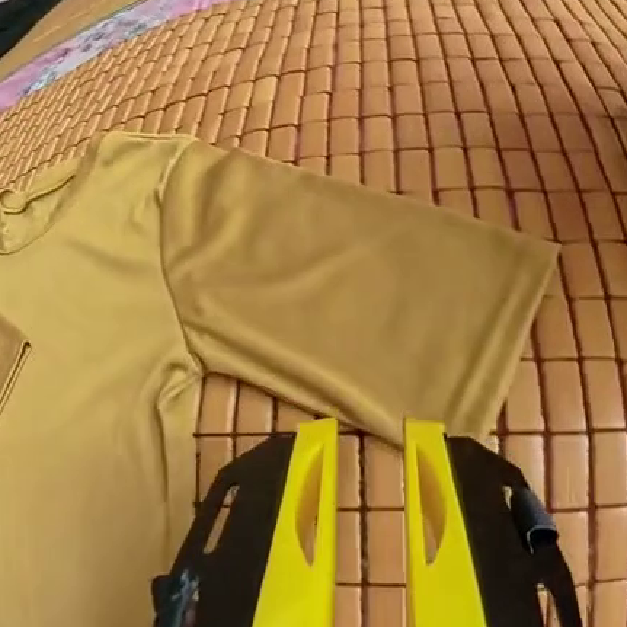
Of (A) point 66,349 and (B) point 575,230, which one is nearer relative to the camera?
(B) point 575,230

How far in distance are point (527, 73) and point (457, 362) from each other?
22.7 cm

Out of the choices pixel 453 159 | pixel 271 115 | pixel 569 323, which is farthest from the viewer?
pixel 271 115

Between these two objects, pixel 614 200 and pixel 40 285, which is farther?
pixel 40 285

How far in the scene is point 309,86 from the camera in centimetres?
28.8

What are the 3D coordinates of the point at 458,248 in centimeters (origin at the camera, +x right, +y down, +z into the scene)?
(7.2, -3.6, 20.1)

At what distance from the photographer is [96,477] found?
0.20m

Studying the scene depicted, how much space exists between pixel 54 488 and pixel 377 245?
0.24m

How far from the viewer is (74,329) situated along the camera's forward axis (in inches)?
10.10

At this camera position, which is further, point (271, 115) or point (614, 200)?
point (271, 115)

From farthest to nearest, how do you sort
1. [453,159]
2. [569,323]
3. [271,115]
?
[271,115] > [453,159] > [569,323]

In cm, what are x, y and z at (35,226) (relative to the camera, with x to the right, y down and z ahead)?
(-24.7, -9.0, 32.6)

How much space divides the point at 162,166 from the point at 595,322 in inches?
11.72

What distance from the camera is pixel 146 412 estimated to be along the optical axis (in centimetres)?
21.1

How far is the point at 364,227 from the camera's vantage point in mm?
221

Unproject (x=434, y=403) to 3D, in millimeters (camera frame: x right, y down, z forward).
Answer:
(53, 38, 170)

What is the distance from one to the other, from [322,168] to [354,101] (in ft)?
0.21

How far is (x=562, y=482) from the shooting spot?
14.0 centimetres

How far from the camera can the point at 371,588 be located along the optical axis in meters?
0.14

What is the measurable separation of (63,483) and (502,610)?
0.820ft

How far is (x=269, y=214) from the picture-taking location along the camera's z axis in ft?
0.79

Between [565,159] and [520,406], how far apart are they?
0.512 feet

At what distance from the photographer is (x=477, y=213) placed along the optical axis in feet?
0.68
